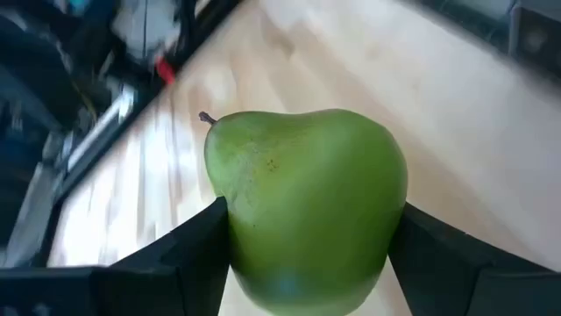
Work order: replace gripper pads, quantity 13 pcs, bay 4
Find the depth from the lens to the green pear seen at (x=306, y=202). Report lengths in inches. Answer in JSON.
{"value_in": 3.2}
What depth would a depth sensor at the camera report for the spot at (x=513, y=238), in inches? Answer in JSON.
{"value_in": 5.7}
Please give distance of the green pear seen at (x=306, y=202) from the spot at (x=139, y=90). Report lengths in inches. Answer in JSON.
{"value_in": 20.8}
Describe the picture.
A green, pear-like fruit with a short dark stem is held between black gripper fingers above a blurry, light wood-like surface, with dark clutter in the background.
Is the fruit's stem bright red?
No, the stem is dark.
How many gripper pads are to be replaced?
13 pcs
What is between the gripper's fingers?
A green fruit.
